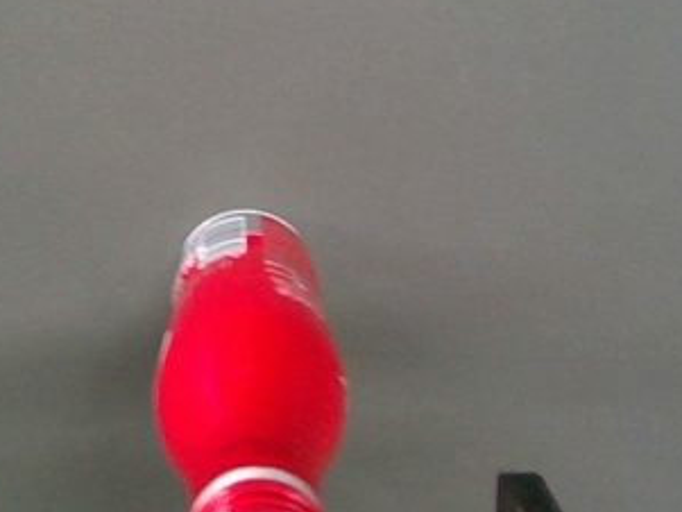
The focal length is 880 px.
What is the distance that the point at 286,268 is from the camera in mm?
283

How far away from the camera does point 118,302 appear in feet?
1.103

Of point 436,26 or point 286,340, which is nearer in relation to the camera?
point 286,340

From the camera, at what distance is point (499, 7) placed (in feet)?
1.057

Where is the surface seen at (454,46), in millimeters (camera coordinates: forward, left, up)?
(324, -42, 78)

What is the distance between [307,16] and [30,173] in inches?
4.62

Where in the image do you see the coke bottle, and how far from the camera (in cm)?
(254,404), 21.3 cm

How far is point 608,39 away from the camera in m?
0.332

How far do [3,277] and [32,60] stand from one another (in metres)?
0.084

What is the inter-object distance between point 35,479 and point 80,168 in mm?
131

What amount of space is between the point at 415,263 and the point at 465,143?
51 mm

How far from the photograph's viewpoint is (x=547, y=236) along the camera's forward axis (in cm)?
35.3

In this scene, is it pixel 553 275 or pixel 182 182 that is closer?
pixel 182 182

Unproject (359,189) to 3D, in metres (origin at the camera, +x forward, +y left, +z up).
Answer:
(0.336, -0.006, 0.026)

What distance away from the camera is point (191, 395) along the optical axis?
22.3 cm

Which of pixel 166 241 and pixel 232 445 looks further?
pixel 166 241

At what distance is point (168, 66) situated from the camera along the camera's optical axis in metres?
0.311

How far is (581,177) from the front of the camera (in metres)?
0.348
